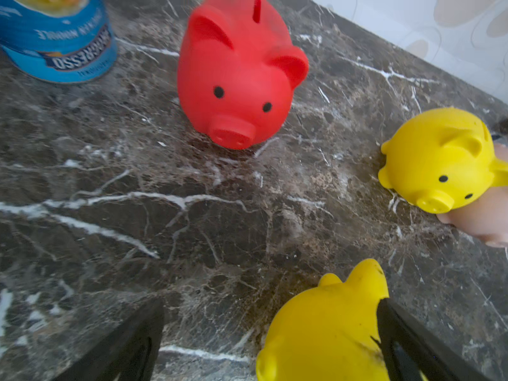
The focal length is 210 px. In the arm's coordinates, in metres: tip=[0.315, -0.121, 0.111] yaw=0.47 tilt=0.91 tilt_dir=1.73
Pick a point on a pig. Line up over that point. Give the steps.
Pig: pixel (322, 330)
Where the gripper would land: (226, 296)
Offset right in the picture ≈ 0.041 m
Offset up in the picture ≈ -0.013 m
Picture right, in the arm's axes = (cos(yaw), sin(yaw)) = (cos(0.47), sin(0.47)) = (0.892, 0.453)
Picture up, in the arm's axes = (-sin(yaw), cos(yaw)) = (-0.453, 0.892)
Move = offset right × picture right + offset up × picture up = 0.041 × (0.892, 0.453) + (-0.013) × (-0.453, 0.892) = (0.042, 0.007) m
Goal = tip + move = (0.315, -0.121) + (0.042, 0.007) = (0.357, -0.114) m
Distance to move = √(0.042² + 0.007²) = 0.043 m
Lined up to begin with (within 0.02 m)? 0.043 ≥ 0.02, so no
